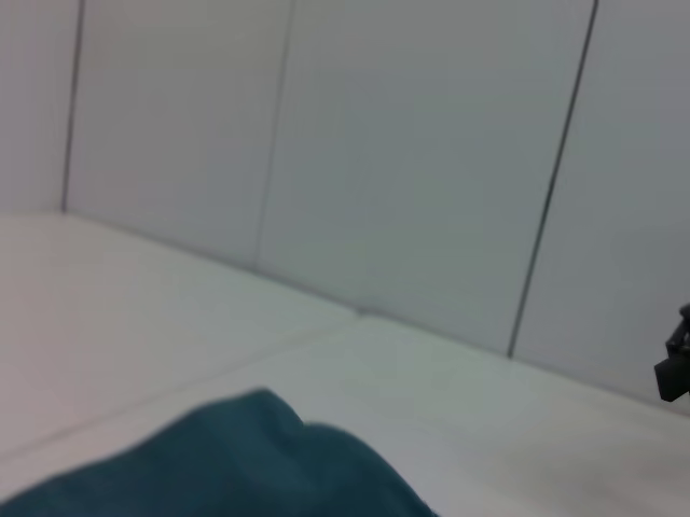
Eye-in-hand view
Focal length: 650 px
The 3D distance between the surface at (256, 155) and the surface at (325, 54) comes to 0.173m.
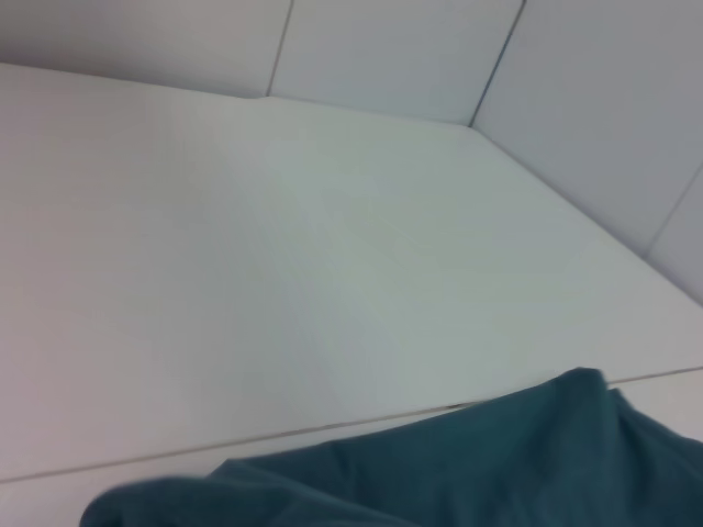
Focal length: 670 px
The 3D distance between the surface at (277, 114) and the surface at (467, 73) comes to 0.364m.
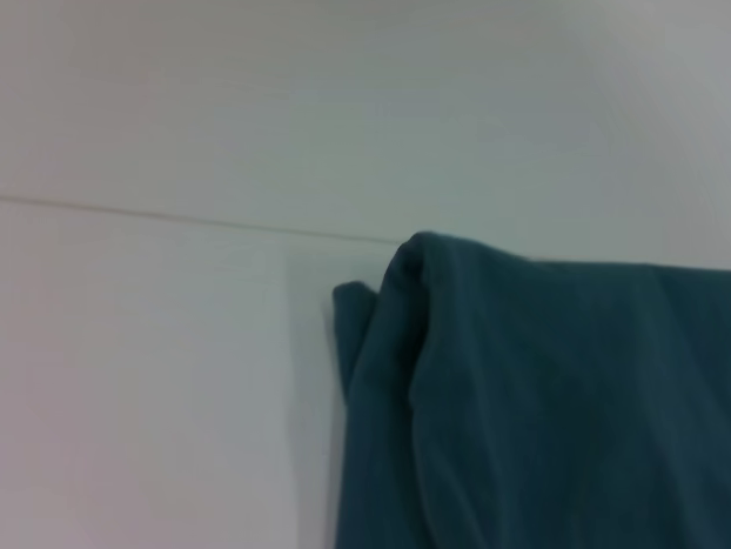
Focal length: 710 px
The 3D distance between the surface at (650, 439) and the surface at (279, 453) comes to 0.144m.
